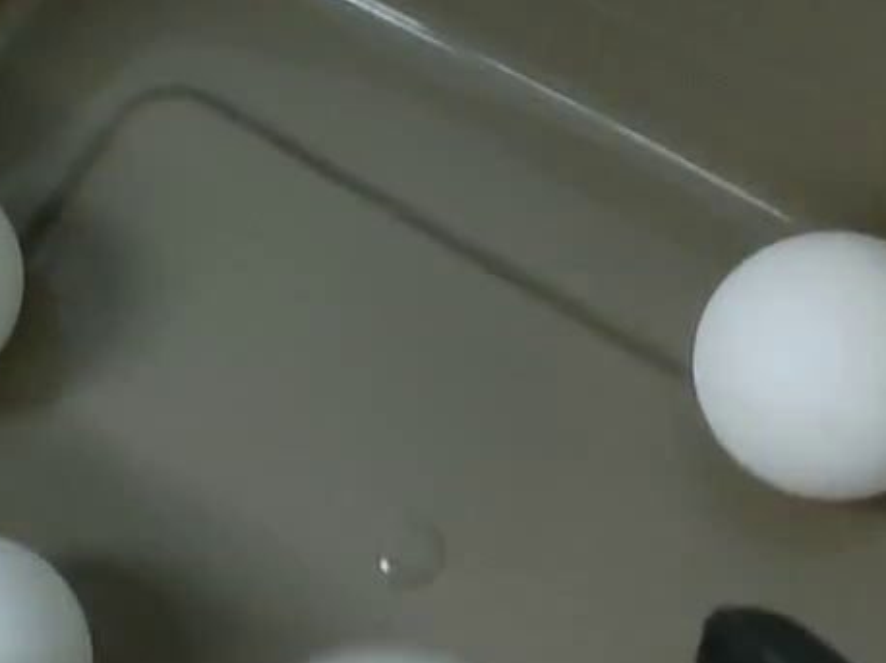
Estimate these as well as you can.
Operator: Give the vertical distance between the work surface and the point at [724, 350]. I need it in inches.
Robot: 1.1
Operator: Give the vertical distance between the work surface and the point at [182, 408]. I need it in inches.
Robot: 0.0
